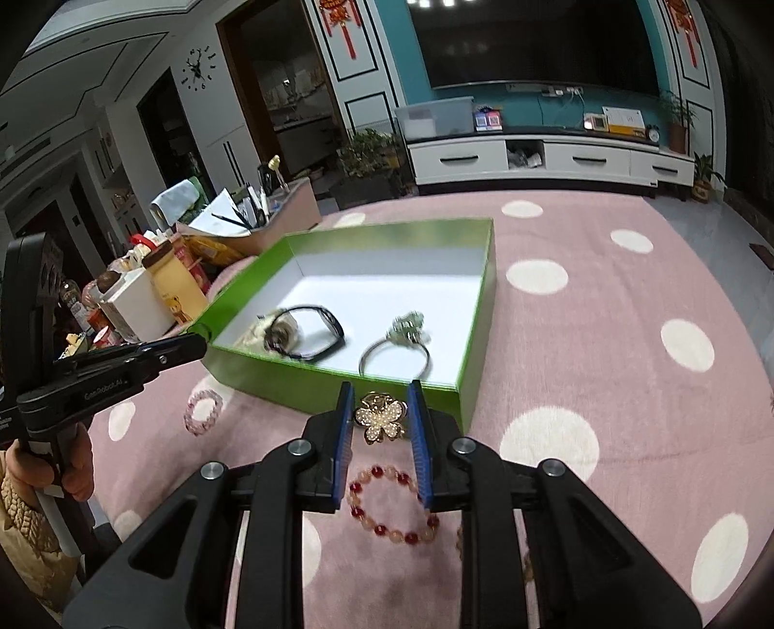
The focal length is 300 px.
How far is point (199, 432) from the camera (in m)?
0.243
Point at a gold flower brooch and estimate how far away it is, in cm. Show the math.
Location: (380, 417)
Opposite edges: (378, 443), (382, 392)
Apparent size = √((382 - 378)² + (443 - 392)²) = 51 px
Real size ≈ 2.2 cm
Depth = focal length × real size / apparent size = 300 × 2.2 / 51 = 12.9 cm
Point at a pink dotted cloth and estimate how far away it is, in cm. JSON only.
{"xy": [605, 339], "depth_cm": 20.9}
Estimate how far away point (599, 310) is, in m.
0.234
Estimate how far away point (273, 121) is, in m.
3.009
